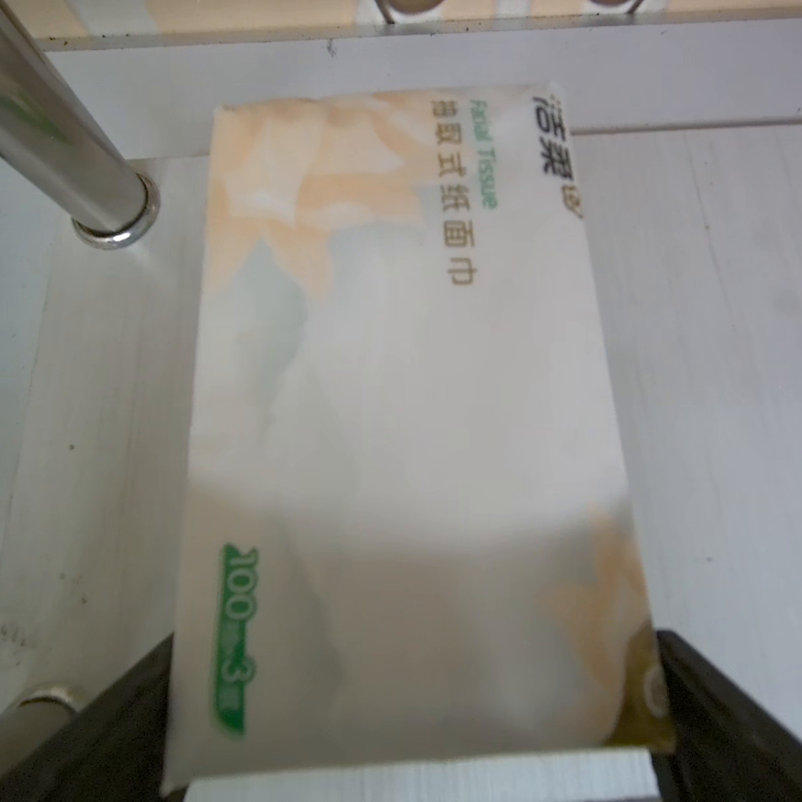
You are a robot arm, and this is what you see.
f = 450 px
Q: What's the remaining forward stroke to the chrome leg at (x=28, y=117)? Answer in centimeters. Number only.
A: 7.6
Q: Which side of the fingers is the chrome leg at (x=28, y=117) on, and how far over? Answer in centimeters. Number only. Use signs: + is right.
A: -10.6
